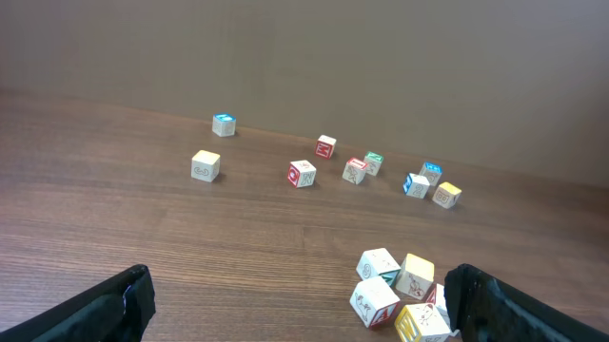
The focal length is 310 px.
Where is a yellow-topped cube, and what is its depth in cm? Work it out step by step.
Location: (415, 276)
Opposite edges: (408, 293), (423, 259)
Apparent size = sqrt((423 - 408)**2 + (293 - 259)**2) = 37 px
True size ~ 3.9 cm
Depth = focal length * true size / apparent size = 310 * 3.9 / 37 = 32.7 cm
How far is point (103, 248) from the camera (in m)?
0.292
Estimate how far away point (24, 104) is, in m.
0.497
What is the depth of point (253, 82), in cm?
57.9
